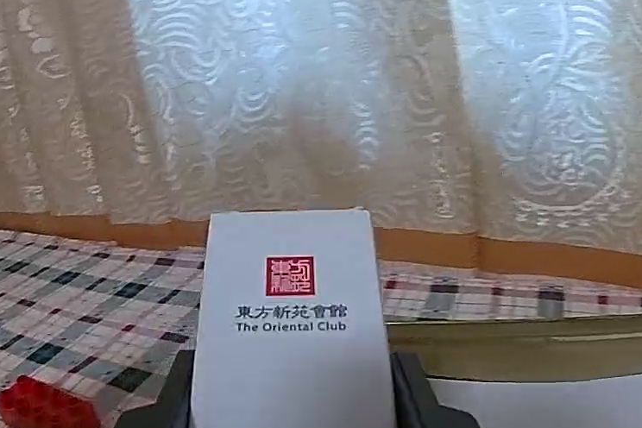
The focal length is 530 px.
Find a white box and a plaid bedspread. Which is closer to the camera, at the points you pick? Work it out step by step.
White box: at (293, 422), depth: about 9.7 cm
Plaid bedspread: at (97, 320), depth: about 40.1 cm
Depths: 9.7 < 40.1
Answer: white box
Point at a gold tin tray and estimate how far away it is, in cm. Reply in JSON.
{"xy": [590, 348], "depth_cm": 25.8}
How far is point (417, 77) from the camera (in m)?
0.360
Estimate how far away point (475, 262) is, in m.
0.414
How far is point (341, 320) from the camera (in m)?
0.112
